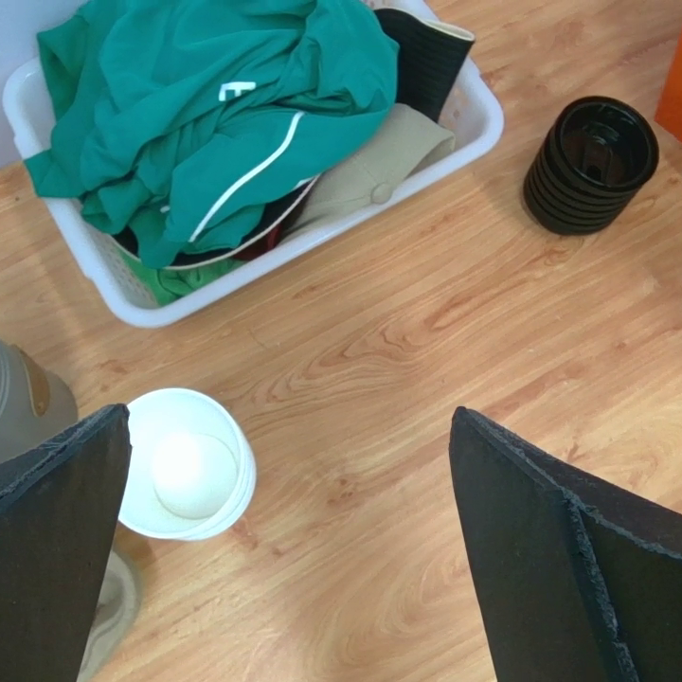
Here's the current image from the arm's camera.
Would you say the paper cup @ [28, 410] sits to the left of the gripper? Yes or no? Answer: yes
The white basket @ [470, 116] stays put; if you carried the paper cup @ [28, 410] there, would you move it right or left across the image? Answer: right
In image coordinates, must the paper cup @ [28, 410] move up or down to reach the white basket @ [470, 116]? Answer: up
